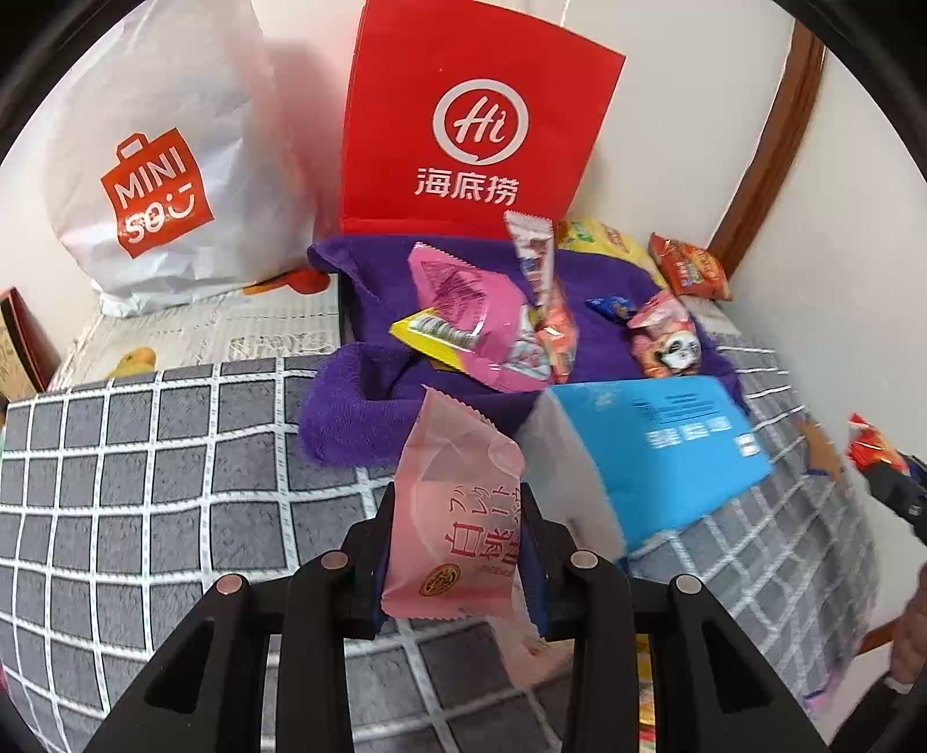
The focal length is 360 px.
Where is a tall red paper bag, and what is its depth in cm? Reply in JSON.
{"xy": [478, 108], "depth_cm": 22.3}
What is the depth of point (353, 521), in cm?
16.0
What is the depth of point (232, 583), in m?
0.065
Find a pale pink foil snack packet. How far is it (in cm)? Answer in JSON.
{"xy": [458, 474], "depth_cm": 10.1}
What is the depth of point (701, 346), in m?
0.287
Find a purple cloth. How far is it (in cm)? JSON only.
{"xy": [362, 404], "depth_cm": 16.1}
